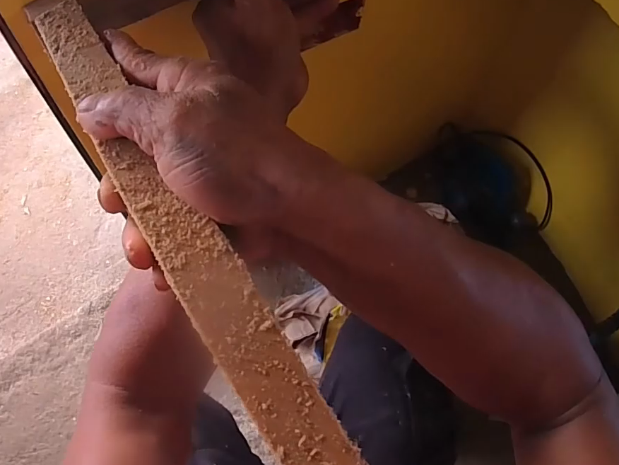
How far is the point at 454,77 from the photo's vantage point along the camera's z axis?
868mm

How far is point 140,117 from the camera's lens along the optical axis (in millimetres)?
156

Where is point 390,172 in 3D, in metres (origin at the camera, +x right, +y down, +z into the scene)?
(0.183, -0.132, 0.956)

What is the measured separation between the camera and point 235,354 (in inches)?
6.07

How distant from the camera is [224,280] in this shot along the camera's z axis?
0.530 feet

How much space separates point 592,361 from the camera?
0.208 m

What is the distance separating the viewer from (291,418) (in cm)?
15.0

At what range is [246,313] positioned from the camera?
0.159 meters

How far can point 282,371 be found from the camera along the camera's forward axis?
6.09 inches

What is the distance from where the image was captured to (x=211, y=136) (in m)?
0.151
